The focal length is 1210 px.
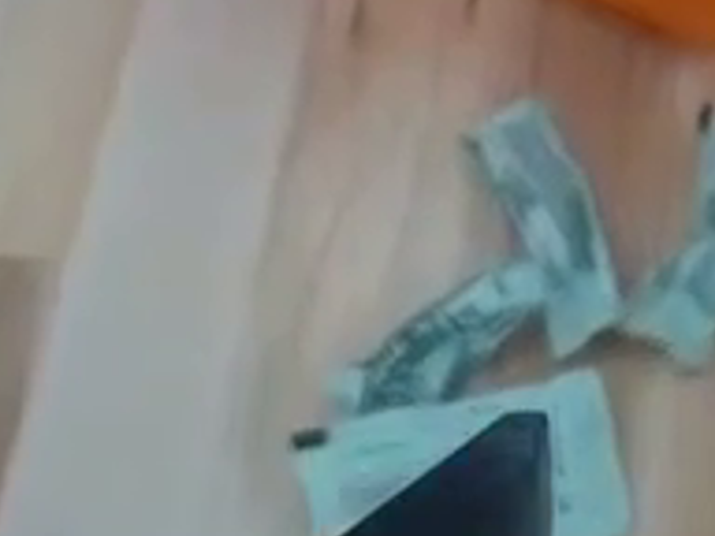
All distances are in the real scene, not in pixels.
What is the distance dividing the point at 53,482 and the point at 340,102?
0.100 metres

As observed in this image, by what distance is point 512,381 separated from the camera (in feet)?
0.800

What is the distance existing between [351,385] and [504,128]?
63 millimetres

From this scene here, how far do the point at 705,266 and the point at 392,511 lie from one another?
0.162 m

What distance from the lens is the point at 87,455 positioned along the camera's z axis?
0.265 metres

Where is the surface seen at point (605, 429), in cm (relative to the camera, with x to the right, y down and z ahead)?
(4.8, 3.1, 23.0)

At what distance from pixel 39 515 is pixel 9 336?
4.1 centimetres

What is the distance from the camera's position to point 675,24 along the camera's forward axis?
9.99 inches

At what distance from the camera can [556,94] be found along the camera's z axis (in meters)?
0.266

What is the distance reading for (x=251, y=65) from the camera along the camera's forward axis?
0.956 ft

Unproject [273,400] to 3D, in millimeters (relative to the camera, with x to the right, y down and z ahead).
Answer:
(-16, 27, 258)

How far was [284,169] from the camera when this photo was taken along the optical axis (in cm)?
27.8

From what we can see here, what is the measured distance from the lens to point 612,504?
22.7 centimetres

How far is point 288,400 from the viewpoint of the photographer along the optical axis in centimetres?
25.7

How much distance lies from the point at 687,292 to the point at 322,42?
10.8 cm

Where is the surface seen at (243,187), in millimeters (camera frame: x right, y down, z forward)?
(-24, -18, 279)

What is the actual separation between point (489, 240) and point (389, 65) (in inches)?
2.01

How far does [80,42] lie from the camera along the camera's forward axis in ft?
1.007
